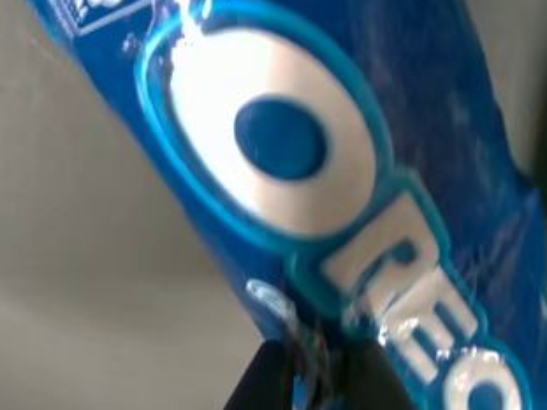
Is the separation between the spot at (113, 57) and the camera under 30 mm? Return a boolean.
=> false
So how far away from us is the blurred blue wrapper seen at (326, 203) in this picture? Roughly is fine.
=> 75 mm
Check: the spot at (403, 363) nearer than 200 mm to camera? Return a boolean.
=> true
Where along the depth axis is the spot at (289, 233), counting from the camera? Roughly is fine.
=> 77 mm
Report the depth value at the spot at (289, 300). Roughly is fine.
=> 81 mm
